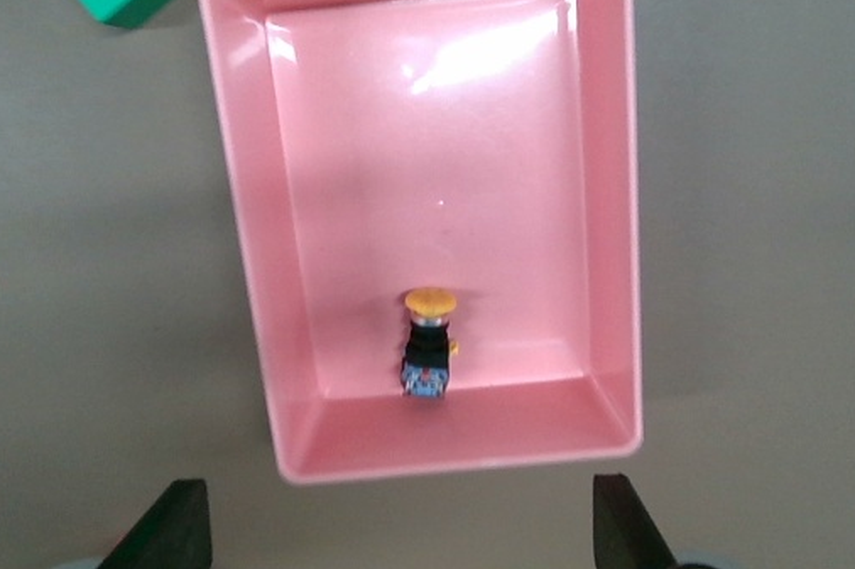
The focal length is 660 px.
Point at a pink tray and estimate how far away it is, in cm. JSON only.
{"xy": [428, 110], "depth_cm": 47.2}
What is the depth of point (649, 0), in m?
0.456
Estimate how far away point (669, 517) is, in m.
0.560
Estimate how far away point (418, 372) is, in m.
0.492
